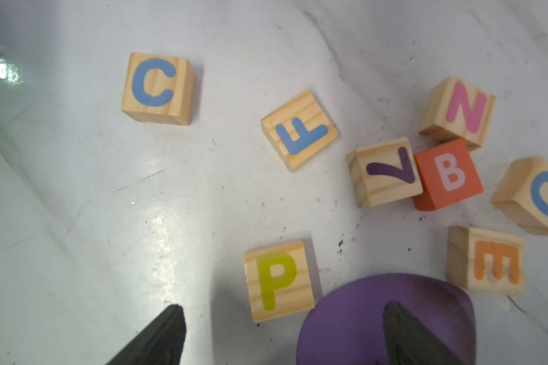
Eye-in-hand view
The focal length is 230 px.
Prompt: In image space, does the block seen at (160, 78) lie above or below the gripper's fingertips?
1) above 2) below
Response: 1

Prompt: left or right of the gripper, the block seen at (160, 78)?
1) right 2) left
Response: 2

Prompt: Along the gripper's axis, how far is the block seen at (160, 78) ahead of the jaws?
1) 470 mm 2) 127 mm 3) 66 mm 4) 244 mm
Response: 3

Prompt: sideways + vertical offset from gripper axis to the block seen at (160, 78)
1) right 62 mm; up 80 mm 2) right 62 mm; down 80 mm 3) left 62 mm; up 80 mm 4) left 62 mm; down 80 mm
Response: 3

